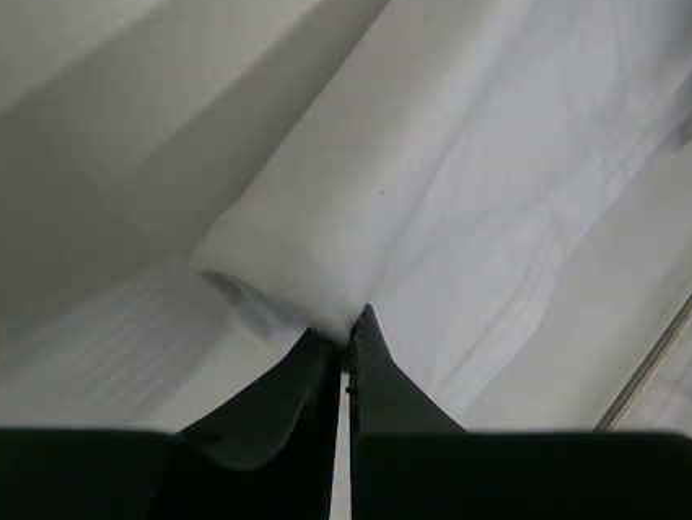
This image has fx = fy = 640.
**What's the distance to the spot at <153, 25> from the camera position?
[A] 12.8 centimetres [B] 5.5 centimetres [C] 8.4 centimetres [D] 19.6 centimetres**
[A] 12.8 centimetres

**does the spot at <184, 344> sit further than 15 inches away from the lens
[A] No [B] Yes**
[A] No

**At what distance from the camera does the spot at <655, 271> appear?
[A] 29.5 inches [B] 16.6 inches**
[B] 16.6 inches

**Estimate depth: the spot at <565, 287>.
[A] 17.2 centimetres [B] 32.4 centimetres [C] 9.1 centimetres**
[B] 32.4 centimetres

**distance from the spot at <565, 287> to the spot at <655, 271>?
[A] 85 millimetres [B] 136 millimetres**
[B] 136 millimetres

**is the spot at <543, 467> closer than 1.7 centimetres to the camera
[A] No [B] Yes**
[A] No

